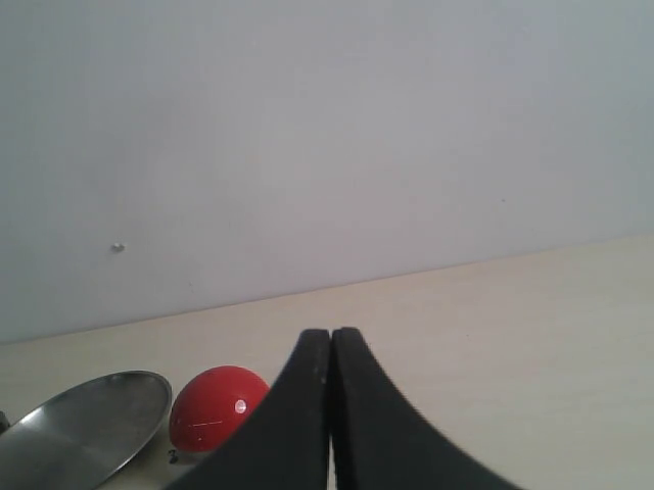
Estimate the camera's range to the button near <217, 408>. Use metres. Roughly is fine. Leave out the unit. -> 0.41
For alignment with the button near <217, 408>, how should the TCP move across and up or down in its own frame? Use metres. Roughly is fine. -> left: 0.09, down: 0.21
